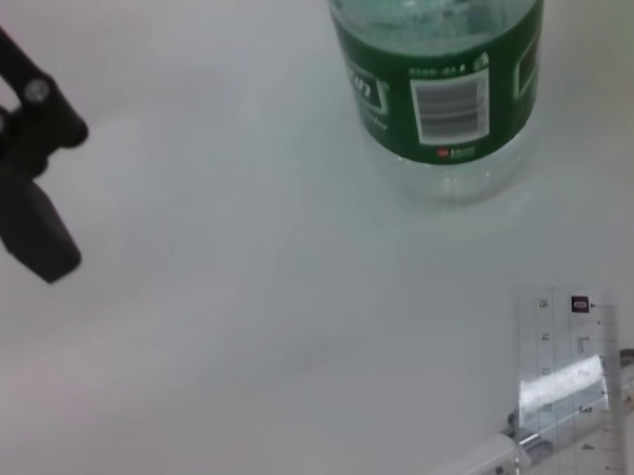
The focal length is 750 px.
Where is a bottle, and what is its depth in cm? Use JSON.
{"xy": [432, 39], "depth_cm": 18.7}
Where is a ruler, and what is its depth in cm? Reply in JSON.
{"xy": [569, 399], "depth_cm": 21.6}
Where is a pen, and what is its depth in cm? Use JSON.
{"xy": [483, 468], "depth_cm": 20.8}
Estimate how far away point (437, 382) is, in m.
0.230
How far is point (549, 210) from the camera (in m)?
0.254
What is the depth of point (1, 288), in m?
0.263
